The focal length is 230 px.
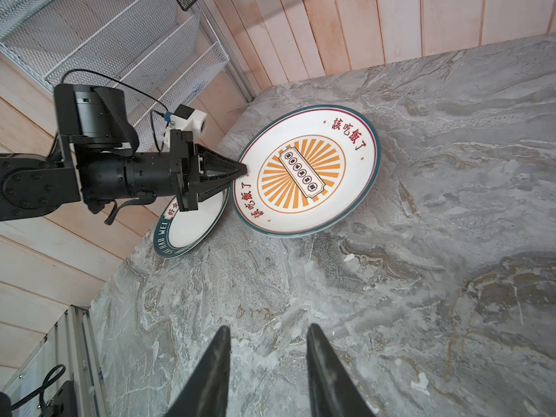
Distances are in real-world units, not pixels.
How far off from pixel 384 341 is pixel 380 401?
1.68 inches

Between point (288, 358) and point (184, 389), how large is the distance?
0.712 ft

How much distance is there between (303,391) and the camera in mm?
224

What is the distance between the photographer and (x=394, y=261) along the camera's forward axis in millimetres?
250

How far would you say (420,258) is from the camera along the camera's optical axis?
24.0 cm

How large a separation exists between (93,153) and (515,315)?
1.429ft

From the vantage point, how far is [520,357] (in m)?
0.175

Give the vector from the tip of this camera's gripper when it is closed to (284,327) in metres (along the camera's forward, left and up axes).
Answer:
(0.173, -0.012, -0.077)

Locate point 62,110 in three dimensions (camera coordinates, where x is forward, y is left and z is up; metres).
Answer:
(0.238, 0.232, 0.099)

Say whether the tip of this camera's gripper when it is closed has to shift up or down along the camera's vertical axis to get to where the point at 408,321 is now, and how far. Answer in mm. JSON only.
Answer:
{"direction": "down", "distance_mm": 46}

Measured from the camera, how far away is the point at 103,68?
43.9cm

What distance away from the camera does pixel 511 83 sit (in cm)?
30.1

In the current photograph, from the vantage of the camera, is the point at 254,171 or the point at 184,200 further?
the point at 254,171

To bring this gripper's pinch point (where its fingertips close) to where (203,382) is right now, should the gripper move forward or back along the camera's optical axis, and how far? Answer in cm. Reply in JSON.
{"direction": "back", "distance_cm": 3.2}

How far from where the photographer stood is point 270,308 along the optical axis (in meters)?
0.288

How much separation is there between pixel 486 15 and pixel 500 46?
0.154ft

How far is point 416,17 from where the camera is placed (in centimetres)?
38.6

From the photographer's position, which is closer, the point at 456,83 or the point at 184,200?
the point at 184,200

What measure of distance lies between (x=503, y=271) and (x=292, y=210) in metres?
0.198

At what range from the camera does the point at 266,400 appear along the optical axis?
234 millimetres

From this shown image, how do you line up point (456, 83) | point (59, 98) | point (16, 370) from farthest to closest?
point (16, 370) > point (456, 83) > point (59, 98)

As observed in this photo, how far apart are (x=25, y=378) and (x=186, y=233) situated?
0.441m

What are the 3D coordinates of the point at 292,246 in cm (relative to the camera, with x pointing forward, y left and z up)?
(32.4, -1.9, -5.0)

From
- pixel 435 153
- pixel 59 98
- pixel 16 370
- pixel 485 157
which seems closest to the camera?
pixel 59 98

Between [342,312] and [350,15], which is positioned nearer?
[342,312]

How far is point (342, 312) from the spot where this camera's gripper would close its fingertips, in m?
0.176

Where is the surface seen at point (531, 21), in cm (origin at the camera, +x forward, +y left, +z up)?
(32.5, -33.8, 23.5)
